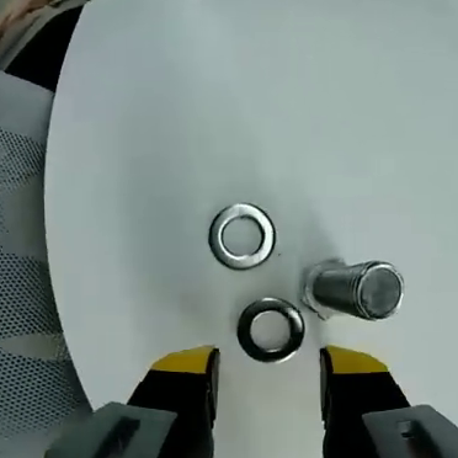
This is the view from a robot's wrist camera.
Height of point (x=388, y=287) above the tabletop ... 6.8 cm
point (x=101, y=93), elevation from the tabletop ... 0.0 cm
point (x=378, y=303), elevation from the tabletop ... 6.8 cm
